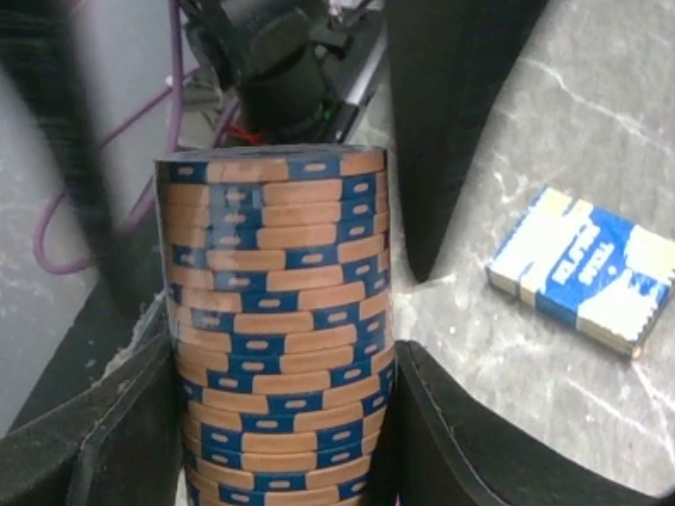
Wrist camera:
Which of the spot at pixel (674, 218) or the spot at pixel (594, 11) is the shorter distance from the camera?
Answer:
Out of the spot at pixel (674, 218) and the spot at pixel (594, 11), closest to the camera is the spot at pixel (674, 218).
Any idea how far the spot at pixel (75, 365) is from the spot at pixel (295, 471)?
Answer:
The spot at pixel (295, 471) lies at a distance from the spot at pixel (75, 365) of about 40.3 centimeters.
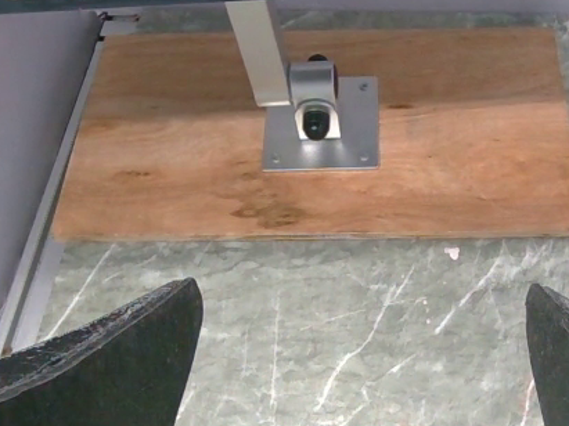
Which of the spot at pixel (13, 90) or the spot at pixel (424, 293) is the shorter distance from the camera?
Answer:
Out of the spot at pixel (13, 90) and the spot at pixel (424, 293), closest to the camera is the spot at pixel (424, 293).
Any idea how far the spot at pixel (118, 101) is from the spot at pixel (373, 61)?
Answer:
The spot at pixel (373, 61) lies at a distance from the spot at pixel (118, 101) of about 23.9 centimeters.
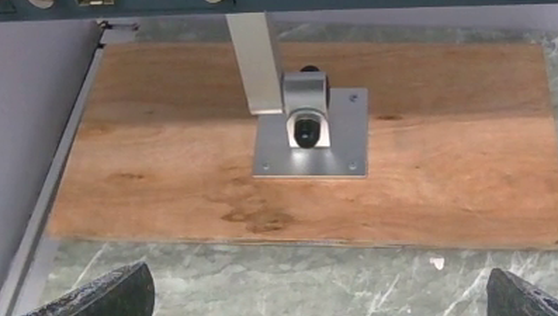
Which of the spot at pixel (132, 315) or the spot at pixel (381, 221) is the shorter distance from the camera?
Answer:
Out of the spot at pixel (132, 315) and the spot at pixel (381, 221), closest to the camera is the spot at pixel (132, 315).
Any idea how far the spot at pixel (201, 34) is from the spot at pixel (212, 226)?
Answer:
The spot at pixel (212, 226) lies at a distance from the spot at pixel (201, 34) of about 24.3 centimeters.
